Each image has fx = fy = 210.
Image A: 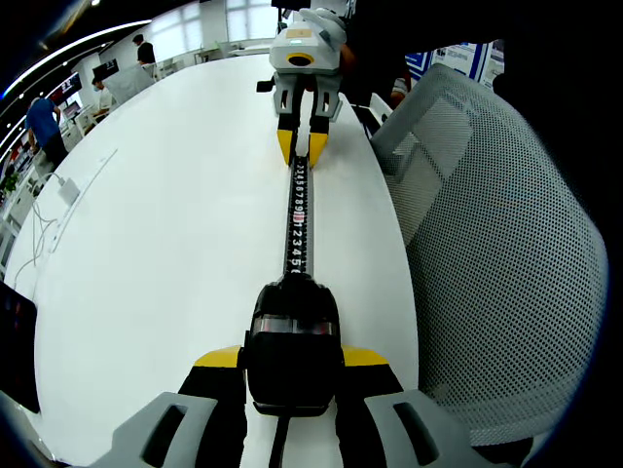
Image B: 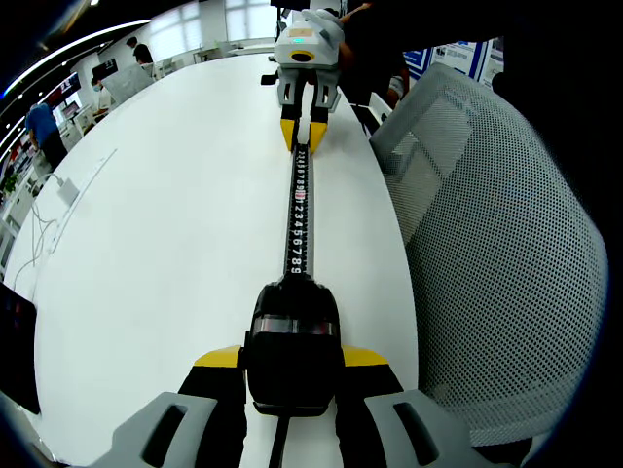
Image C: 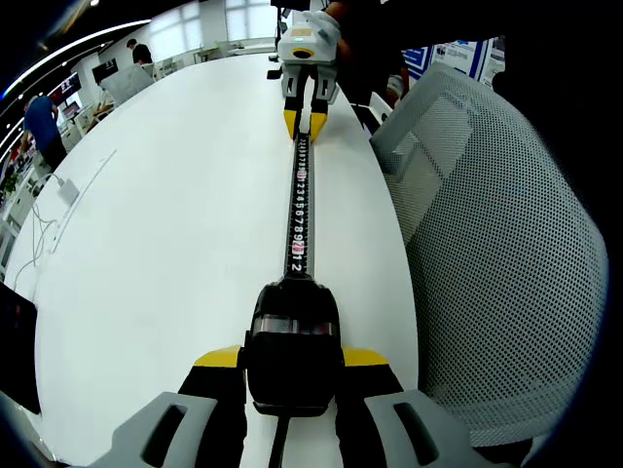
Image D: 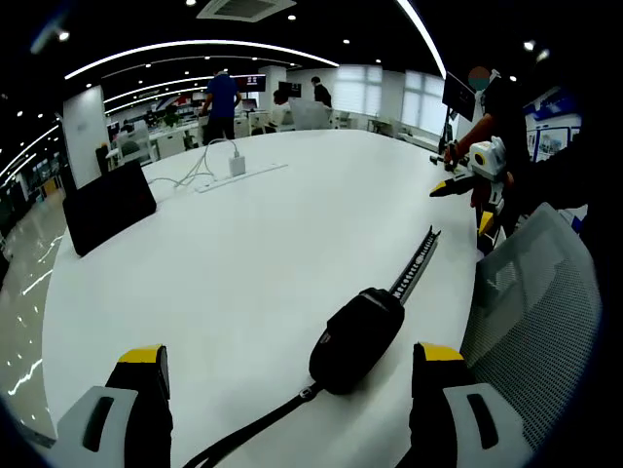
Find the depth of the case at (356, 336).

Around 4.8 inches.

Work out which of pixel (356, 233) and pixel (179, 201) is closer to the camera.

Pixel (356, 233).

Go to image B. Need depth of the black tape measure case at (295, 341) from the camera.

Around 3.3 inches.

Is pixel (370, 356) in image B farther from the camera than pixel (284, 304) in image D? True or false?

False.

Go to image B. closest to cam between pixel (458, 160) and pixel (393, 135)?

Pixel (458, 160).

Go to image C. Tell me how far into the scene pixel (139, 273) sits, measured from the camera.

Around 6.9 inches.

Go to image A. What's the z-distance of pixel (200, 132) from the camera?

Around 12.7 inches.

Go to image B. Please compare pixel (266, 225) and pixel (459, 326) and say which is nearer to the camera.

Pixel (459, 326).

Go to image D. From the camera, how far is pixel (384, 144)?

Around 46.3 inches.

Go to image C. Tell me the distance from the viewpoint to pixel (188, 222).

Around 8.3 inches.

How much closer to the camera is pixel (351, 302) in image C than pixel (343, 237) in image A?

1.4 inches.

